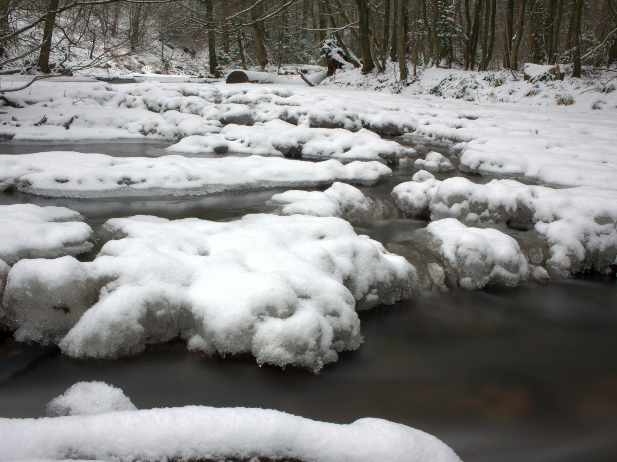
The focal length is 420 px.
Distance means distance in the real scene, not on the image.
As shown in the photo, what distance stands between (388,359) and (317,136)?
5.25 meters

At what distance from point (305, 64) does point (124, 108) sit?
18.7m

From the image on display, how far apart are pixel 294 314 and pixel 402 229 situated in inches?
82.2

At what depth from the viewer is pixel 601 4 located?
1987 centimetres

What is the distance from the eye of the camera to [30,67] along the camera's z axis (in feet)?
39.9

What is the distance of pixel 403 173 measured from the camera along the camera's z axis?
5.93 m

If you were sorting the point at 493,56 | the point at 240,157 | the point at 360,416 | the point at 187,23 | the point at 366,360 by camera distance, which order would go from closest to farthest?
1. the point at 360,416
2. the point at 366,360
3. the point at 240,157
4. the point at 187,23
5. the point at 493,56

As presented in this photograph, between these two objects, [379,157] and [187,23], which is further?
[187,23]

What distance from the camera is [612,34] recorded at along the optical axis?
10040mm

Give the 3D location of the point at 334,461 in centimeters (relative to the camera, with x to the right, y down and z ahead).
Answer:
(8, 67, 121)

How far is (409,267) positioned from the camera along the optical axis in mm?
2862

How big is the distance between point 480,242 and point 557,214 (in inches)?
39.8

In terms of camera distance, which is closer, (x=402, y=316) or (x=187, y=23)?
(x=402, y=316)

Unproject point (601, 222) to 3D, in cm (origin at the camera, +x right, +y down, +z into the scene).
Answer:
(237, -7, 333)

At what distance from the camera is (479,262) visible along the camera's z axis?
118 inches

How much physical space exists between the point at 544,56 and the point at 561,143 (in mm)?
15048

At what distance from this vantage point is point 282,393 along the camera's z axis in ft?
6.40

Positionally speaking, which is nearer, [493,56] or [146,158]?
[146,158]

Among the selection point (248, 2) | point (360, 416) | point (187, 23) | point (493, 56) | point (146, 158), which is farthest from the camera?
point (493, 56)

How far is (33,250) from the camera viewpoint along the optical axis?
255 cm

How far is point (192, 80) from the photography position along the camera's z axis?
50.7 ft

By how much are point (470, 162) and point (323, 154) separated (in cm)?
219

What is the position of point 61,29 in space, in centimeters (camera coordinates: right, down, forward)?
(-285, -233, 486)
